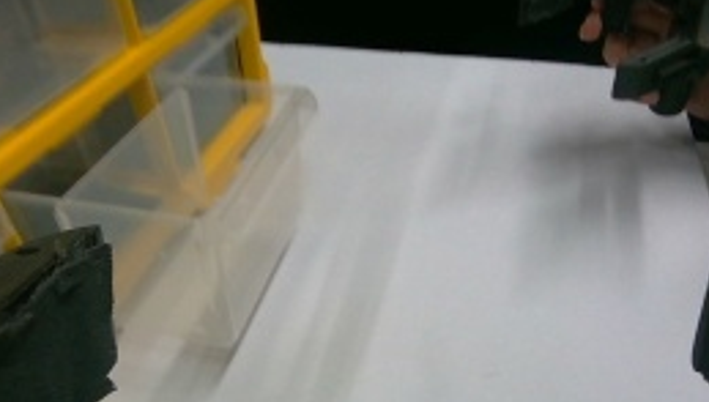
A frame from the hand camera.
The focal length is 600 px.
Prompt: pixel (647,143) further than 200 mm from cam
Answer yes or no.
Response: Yes

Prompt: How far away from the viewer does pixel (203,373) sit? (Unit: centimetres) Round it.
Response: 30 cm

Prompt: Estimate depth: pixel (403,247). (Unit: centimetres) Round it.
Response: 37 cm

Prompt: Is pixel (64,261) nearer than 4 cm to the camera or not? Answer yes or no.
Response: No

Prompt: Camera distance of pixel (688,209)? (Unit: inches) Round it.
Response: 15 in

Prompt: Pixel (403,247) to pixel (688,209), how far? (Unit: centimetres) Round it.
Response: 19 cm

